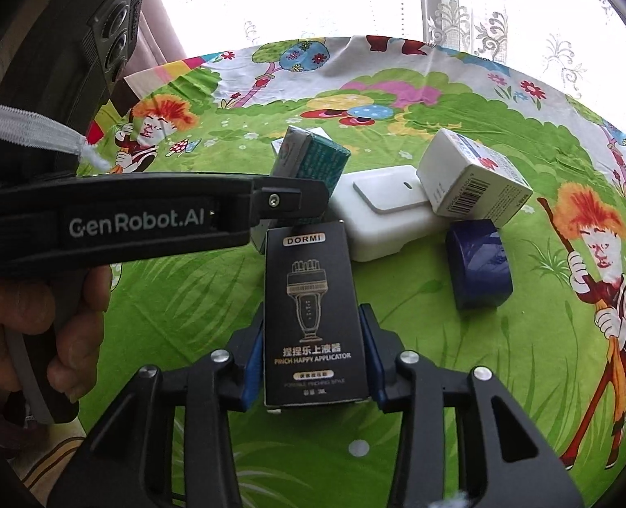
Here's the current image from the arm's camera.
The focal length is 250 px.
(1) What's the depth of the small dark blue box at (478, 267) in this frame? Answer in centimeters. Leave out the unit.
Solution: 10.8
(2) Compare the depth of the white barcode box at (472, 177) and the flat white box at (386, 218); which is closer to the camera?
Solution: white barcode box
(3) I want to know how far the silver-green box at (312, 157) is from the surface at (365, 300). Answer in centimeters. Leave out the unit.
Solution: 8.1
(4) Measured from the camera, is the surface at (225, 122) farther than the black DORMI box at (308, 312)?
Solution: yes
